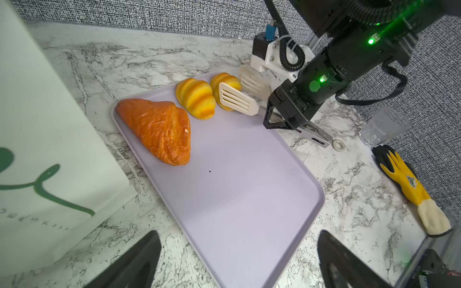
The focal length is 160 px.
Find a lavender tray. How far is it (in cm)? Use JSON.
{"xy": [244, 199], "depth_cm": 29.0}
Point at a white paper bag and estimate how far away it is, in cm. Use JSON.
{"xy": [64, 184], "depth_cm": 11.9}
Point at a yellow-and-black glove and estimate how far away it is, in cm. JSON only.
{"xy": [386, 158], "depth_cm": 46.4}
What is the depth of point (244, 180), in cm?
30.8
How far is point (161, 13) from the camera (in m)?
0.422
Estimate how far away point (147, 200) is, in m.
0.243
